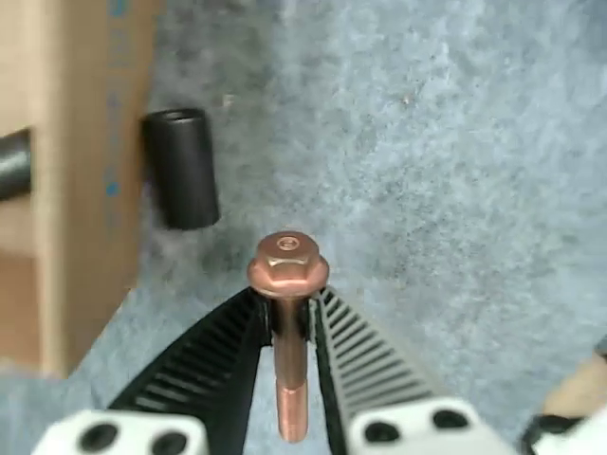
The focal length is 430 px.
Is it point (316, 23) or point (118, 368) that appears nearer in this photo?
point (316, 23)

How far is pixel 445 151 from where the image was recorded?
132mm

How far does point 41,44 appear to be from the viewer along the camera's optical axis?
0.239 feet

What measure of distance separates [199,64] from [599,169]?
125mm

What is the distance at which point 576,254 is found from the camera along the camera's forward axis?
5.69 inches

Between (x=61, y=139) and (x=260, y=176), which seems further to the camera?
(x=260, y=176)

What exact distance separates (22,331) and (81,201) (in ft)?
0.175

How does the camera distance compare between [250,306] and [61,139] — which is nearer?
[61,139]

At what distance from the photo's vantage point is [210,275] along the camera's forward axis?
15.7cm

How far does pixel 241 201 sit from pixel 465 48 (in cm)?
8.1

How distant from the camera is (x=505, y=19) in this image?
11.6 centimetres

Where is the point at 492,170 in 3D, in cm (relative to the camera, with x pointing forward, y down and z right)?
(13.4, -1.8, 5.9)

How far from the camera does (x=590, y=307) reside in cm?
15.2

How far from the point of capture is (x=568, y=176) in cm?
13.3

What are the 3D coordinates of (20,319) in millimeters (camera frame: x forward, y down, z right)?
(126, 27, -83)

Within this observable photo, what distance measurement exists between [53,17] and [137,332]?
126 mm

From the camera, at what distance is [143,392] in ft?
0.277

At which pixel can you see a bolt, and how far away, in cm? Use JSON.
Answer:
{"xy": [288, 263], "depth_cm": 11.0}
